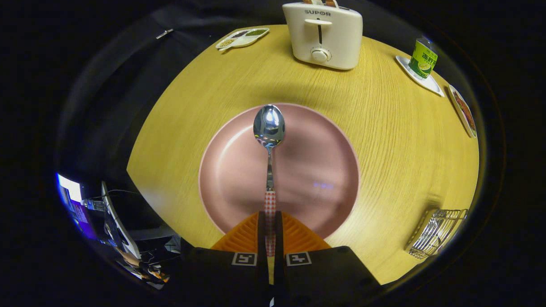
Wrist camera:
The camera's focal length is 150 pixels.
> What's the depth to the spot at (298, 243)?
Roughly 8.4 centimeters
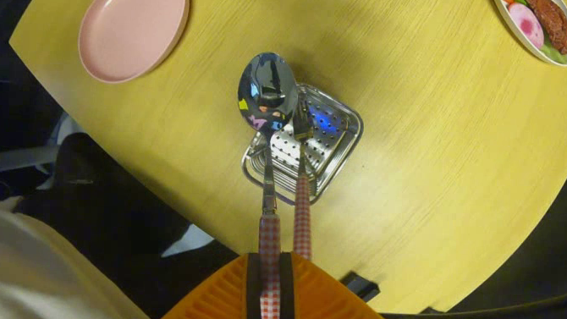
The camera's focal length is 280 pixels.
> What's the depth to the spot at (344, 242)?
Roughly 33.0 centimeters
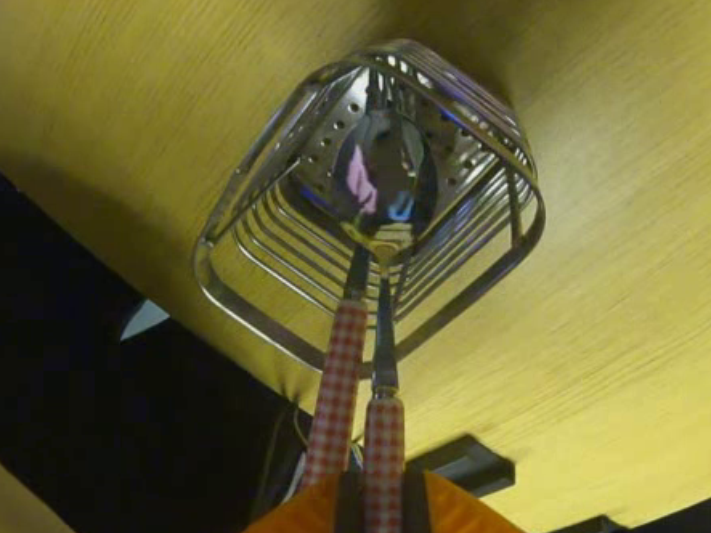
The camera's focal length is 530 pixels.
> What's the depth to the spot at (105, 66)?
Roughly 23.2 centimeters
